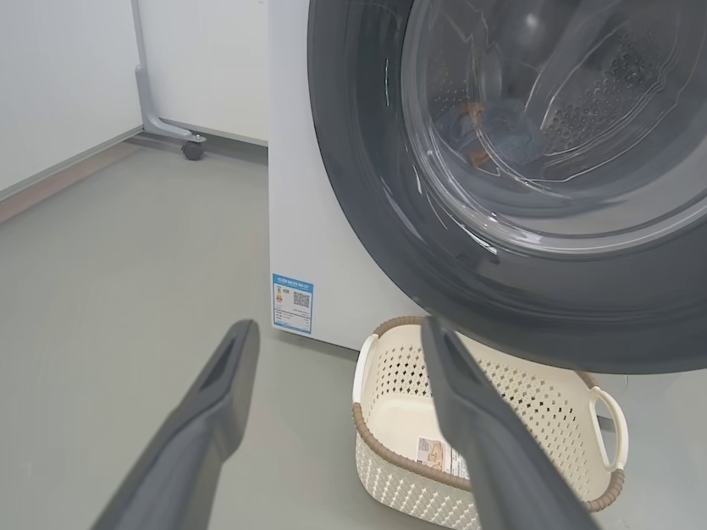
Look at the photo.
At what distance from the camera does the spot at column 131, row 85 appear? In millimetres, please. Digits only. 964
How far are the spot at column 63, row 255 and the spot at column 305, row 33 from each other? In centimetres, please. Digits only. 60.5
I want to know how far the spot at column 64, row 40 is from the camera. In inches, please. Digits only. 30.3
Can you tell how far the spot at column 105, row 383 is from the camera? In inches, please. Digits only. 21.7
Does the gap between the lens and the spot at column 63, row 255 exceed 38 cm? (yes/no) Yes
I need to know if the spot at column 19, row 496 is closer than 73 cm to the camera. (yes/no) Yes
